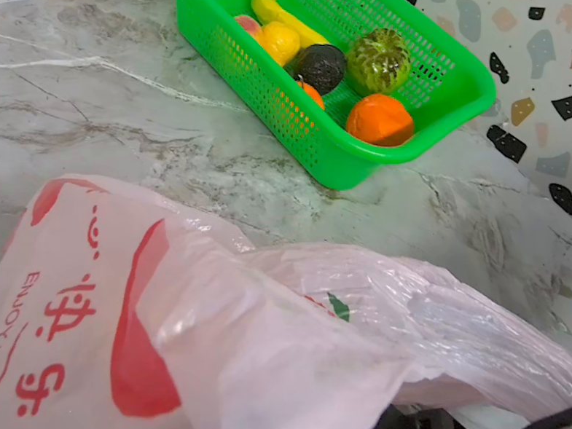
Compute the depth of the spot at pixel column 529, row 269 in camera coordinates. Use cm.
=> 56.2cm
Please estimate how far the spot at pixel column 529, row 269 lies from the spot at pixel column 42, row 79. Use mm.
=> 552mm
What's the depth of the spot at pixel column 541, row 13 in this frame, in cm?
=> 63.4cm
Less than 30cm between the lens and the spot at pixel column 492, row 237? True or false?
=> False
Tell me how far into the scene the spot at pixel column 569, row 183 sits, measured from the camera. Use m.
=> 0.695m
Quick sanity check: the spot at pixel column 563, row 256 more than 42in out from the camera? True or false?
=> False
